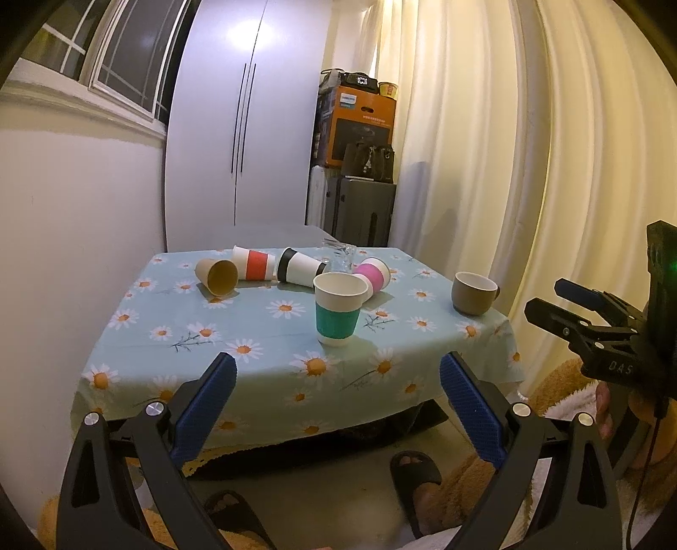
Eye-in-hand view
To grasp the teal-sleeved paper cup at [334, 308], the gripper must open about 61 mm.
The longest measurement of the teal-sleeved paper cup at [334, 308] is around 107 mm.
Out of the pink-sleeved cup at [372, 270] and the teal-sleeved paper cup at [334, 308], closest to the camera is the teal-sleeved paper cup.
